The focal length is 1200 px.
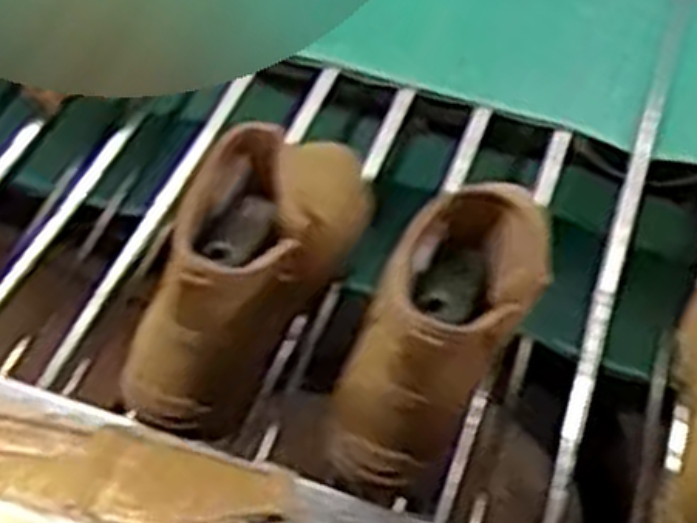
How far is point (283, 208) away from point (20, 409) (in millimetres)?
213

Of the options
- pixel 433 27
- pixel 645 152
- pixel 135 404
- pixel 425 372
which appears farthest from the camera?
pixel 433 27

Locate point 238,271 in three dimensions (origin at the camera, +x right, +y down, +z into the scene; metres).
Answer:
(-0.066, 0.006, 0.725)

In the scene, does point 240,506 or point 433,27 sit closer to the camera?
point 240,506

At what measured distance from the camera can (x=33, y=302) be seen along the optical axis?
4.240 ft

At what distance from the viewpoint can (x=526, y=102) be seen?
1240 millimetres

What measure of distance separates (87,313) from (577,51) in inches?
24.71

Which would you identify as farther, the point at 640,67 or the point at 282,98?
the point at 640,67

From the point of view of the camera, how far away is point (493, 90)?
4.057 feet

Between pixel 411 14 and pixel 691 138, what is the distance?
11.47 inches

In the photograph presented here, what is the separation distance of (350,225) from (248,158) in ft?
0.452

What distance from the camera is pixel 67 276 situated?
1.382 metres

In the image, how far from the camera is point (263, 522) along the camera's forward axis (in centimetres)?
73.5

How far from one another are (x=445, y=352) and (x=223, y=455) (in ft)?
0.533

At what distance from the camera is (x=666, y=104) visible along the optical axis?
3.769 ft

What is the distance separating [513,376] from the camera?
1343mm

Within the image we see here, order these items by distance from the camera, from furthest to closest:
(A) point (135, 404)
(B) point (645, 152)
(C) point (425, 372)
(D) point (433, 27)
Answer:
(D) point (433, 27) > (B) point (645, 152) > (A) point (135, 404) > (C) point (425, 372)

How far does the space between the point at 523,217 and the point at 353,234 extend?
0.539ft

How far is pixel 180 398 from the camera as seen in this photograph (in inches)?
30.47

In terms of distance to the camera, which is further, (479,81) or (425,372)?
(479,81)

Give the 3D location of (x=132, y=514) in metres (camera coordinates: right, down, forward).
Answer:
(-0.133, 0.156, 0.731)

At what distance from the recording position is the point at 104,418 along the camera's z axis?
78.1 cm

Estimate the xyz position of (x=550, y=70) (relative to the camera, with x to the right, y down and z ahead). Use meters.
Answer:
(0.206, -0.196, 1.260)
